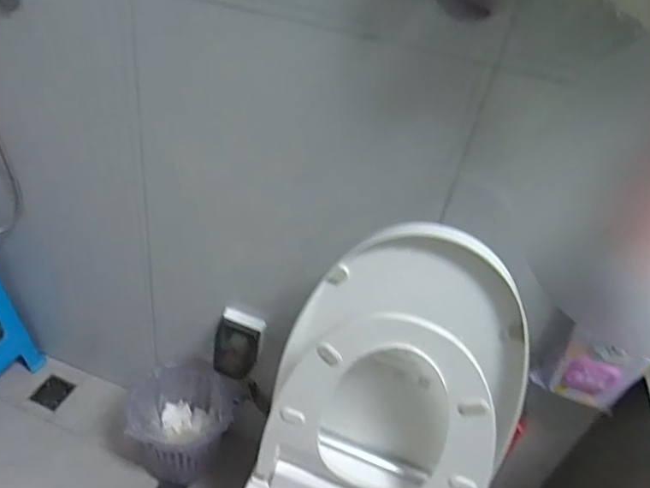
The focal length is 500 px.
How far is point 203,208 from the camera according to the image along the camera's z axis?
107.4cm

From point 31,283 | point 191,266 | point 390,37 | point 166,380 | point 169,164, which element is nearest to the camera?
point 390,37

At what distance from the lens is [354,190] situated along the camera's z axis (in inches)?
36.60

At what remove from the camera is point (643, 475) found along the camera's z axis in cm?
103.1

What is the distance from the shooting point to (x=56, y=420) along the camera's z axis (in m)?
1.47

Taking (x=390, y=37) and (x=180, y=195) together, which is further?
(x=180, y=195)

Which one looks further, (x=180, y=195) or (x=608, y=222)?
(x=180, y=195)

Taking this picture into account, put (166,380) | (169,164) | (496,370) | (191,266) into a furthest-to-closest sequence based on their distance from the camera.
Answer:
1. (166,380)
2. (191,266)
3. (169,164)
4. (496,370)

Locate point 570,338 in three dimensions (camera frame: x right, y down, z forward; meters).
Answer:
(0.433, 0.166, 0.911)

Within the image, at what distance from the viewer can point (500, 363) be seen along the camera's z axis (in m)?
0.85

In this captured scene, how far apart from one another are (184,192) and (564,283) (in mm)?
794

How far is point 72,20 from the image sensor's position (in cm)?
88.9

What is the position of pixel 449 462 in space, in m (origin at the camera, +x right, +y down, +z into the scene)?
(0.215, 0.378, 0.886)

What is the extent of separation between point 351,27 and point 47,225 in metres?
0.97

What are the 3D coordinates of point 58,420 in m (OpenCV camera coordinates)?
(-0.802, 0.531, 1.472)

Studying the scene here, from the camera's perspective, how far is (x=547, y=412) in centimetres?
117.1

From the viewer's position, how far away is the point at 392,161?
86.2cm

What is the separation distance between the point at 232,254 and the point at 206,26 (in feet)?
1.61

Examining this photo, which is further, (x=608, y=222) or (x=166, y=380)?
(x=166, y=380)

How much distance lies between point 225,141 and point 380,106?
323 millimetres

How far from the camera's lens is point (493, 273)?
79.7 centimetres

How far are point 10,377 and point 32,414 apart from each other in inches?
7.40

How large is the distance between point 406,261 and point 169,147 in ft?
1.75
